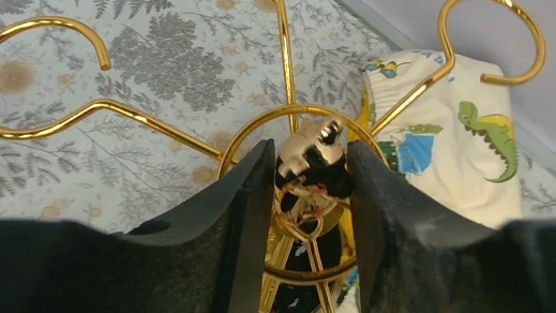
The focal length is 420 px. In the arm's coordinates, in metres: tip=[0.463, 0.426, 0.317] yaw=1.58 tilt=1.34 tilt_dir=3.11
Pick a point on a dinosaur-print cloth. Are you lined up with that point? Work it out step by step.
Dinosaur-print cloth: at (451, 143)
Where the gripper would land if lowered straight down: (311, 147)
Error right in the picture ≈ 0.183 m
Error up in the picture ≈ 0.100 m
Picture right, in the arm's axes = (cos(yaw), sin(yaw)) = (cos(1.58), sin(1.58)) = (-0.009, 1.000)
Picture up, in the arm's axes = (-sin(yaw), cos(yaw)) = (-1.000, -0.009)
Move = error right × picture right + error up × picture up = 0.183 × (-0.009, 1.000) + 0.100 × (-1.000, -0.009) = (-0.102, 0.182) m
Target = tip + move = (0.463, 0.426) + (-0.102, 0.182) = (0.361, 0.608) m
Length of the move = √((-0.102)² + 0.182²) = 0.209 m
Lined up (within 0.02 m)? 0.209 ≥ 0.02, so no
